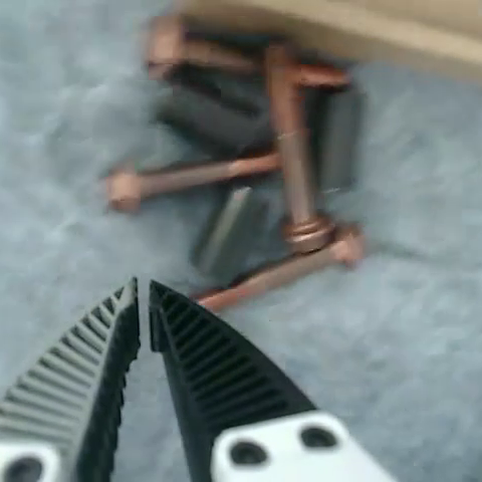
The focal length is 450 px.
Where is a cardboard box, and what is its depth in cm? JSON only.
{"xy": [453, 37], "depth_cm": 14.1}
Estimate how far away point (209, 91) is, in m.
0.145
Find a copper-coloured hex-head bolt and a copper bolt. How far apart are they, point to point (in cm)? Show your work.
Copper-coloured hex-head bolt: at (307, 230), depth ≈ 15.1 cm
Copper bolt: at (345, 248), depth ≈ 15.7 cm
Offset in the image plane ≈ 1.6 cm
Depth offset = 15.7 − 15.1 = 0.6 cm
Straight-line distance = √(offset in the image plane² + depth offset²) = √(1.6² + 0.6²) = 1.7 cm
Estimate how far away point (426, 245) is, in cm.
16.6
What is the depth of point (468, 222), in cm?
16.4
